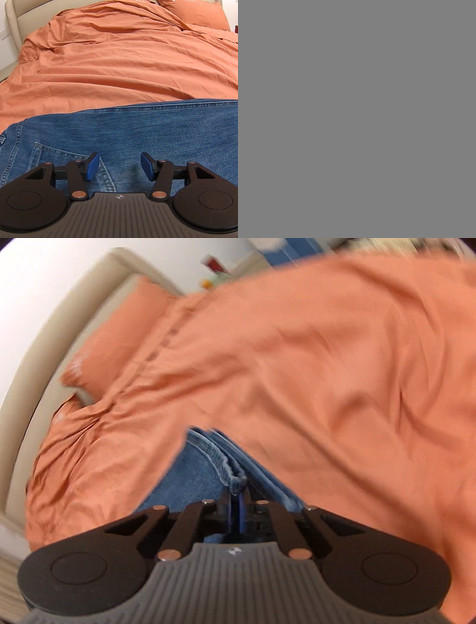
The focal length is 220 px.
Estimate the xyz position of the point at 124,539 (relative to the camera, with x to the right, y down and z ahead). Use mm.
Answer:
(-36, 33, 60)

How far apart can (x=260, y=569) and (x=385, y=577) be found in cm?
3.5

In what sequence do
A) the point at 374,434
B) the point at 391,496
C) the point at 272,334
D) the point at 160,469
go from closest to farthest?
the point at 391,496 → the point at 374,434 → the point at 272,334 → the point at 160,469

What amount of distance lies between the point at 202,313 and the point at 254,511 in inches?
27.30

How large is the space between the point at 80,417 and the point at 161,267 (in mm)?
1010

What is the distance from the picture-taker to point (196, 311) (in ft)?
2.29

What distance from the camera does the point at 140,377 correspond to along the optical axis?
1.995ft

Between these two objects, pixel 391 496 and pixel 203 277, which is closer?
pixel 391 496

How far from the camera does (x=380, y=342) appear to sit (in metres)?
0.15

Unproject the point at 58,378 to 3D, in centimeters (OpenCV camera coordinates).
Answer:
(-95.2, -32.2, 88.3)

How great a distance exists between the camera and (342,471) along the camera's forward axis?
160mm

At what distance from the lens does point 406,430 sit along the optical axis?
132 mm

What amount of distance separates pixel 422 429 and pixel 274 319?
0.26 m

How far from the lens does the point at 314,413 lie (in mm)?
178

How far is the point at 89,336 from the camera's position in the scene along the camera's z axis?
91.3 centimetres

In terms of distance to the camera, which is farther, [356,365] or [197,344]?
[197,344]

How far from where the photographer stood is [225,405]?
29.3 centimetres

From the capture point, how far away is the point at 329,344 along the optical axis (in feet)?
0.68

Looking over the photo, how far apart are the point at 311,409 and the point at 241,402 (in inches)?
4.30

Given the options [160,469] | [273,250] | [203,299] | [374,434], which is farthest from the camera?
[273,250]

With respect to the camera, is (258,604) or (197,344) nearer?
(258,604)

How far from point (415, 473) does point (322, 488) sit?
0.08 m

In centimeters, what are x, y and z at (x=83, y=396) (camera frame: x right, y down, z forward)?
(-78.9, -22.0, 94.4)
